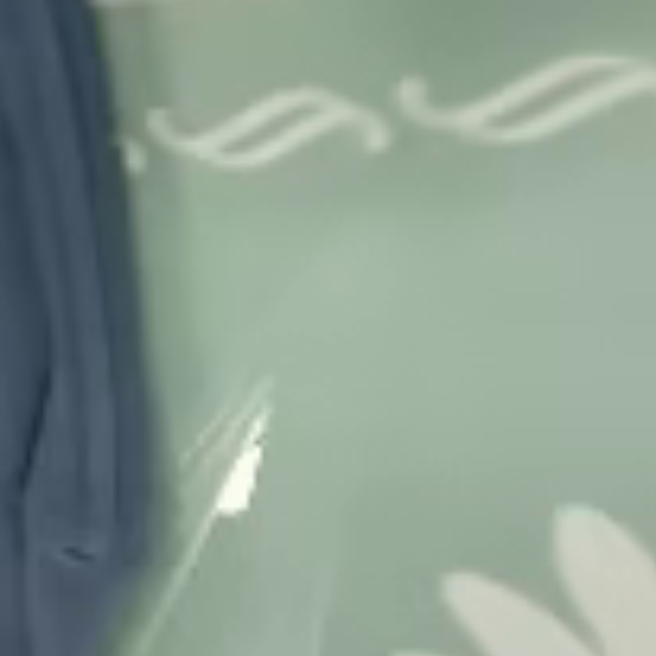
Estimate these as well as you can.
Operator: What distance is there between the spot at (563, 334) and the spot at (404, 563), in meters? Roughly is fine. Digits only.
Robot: 0.05
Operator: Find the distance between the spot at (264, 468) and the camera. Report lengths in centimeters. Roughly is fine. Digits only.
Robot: 23
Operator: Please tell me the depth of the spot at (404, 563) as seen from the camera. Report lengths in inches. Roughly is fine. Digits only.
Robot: 9
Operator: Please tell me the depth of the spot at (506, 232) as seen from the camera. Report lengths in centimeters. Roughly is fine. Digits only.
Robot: 19
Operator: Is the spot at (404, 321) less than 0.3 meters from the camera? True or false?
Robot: True.
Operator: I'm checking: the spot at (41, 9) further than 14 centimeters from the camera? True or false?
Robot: True.
